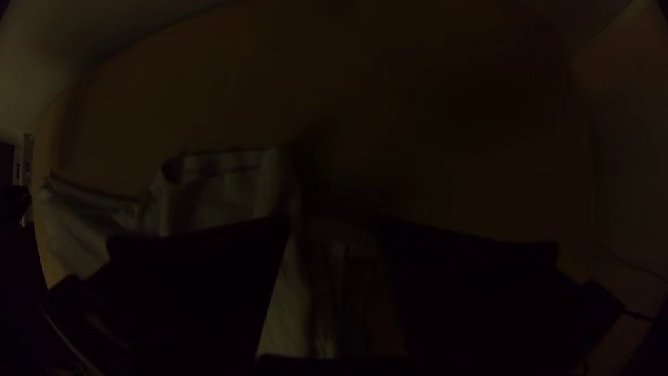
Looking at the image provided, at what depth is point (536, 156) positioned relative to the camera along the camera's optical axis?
0.167 m

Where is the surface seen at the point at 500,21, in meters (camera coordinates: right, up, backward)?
(0.188, 0.154, -0.185)

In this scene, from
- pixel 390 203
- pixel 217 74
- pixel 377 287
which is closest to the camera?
pixel 377 287

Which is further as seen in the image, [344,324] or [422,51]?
[422,51]

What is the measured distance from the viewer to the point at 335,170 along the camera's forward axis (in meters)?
0.178

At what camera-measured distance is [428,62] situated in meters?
0.184

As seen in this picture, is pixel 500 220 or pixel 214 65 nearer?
pixel 500 220

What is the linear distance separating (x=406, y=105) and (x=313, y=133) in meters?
0.077

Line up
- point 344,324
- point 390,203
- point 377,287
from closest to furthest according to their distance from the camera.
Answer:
point 344,324
point 377,287
point 390,203

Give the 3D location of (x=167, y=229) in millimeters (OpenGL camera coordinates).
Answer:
(-115, -49, -133)

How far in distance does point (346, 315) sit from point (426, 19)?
0.252 m

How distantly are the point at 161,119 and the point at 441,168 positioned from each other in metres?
0.264

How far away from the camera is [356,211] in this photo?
17.3 centimetres

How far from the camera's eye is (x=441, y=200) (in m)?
0.170

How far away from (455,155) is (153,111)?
0.293 metres

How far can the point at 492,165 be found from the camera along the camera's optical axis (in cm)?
17.0

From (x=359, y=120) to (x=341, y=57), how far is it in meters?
0.058

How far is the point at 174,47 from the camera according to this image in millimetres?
207

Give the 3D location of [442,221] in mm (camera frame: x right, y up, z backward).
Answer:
(86, -48, -168)

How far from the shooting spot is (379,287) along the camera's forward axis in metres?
0.153

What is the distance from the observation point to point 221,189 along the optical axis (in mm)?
178

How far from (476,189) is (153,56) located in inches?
14.50

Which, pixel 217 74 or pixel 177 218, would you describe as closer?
pixel 177 218
